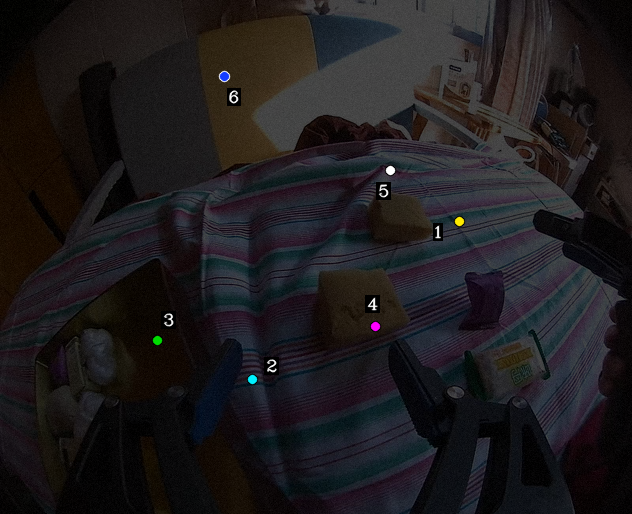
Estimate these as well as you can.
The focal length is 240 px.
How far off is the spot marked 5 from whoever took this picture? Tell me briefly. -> I'd estimate 0.343 metres.
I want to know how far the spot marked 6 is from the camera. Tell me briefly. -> It's about 0.537 metres away.
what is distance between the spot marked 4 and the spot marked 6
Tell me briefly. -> Roughly 0.835 metres in a straight line.
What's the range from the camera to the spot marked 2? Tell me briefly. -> The depth is 0.186 metres.
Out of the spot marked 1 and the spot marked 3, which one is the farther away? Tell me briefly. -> Farther: the spot marked 1
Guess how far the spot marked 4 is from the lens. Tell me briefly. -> Around 0.185 metres.
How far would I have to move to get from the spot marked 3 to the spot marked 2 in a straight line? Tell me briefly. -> It comes to 0.120 metres.
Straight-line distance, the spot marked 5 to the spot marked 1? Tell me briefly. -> Just about 0.132 metres.
